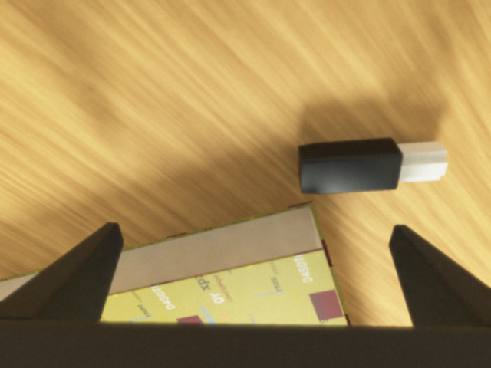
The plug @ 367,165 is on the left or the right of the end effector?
right
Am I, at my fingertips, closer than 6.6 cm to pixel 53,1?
No.
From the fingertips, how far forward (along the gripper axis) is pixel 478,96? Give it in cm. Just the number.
2.0
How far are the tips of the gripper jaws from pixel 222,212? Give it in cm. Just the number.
2.7
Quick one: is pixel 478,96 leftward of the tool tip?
No.
